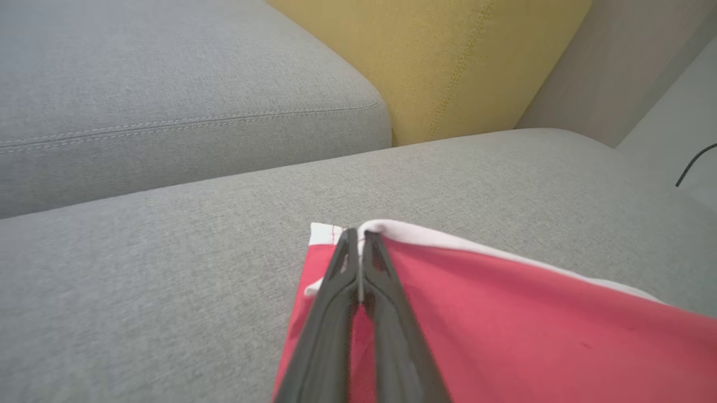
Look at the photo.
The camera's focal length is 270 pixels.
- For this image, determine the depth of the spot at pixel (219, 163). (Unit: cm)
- About 32.3 centimeters.
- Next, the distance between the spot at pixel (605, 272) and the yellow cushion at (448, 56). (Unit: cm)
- About 36.0 centimeters.
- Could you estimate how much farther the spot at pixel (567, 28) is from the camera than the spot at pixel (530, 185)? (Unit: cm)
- It's 21.3 centimeters deeper.
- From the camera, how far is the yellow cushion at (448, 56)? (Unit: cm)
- Its depth is about 40.8 centimeters.
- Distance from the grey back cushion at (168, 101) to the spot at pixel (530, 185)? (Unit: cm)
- Somewhere around 38.4 centimeters.
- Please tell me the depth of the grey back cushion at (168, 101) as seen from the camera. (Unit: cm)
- Estimated at 29.0 centimeters.
